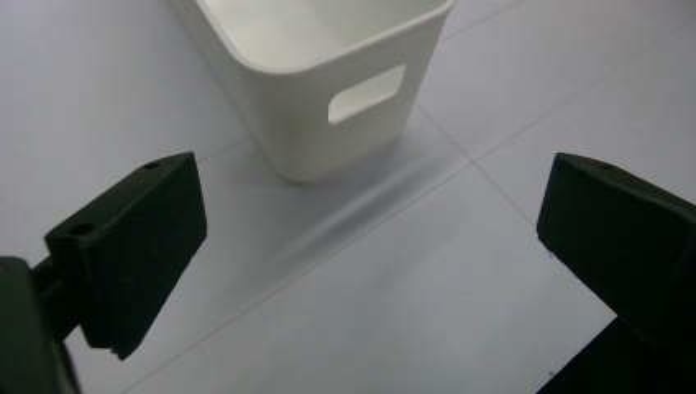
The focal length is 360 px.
pixel x=50, y=184 z distance from camera:
8.0 inches.
pixel x=360, y=255 z distance from camera:
7.4 inches.
pixel x=639, y=250 z distance from camera:
2.6 inches.
pixel x=360, y=155 z distance from camera:
8.3 inches.
pixel x=63, y=46 z distance from camera:
9.9 inches.
